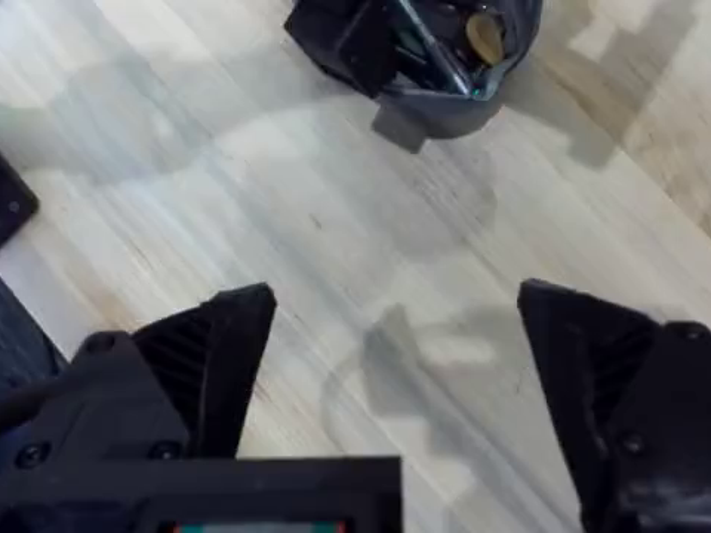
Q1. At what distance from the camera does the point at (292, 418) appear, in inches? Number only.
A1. 17.4

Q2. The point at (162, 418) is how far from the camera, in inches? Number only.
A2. 4.6

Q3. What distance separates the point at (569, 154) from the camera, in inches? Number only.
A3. 15.8

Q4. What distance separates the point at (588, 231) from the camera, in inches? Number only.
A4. 15.7

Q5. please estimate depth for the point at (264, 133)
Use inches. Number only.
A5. 17.7

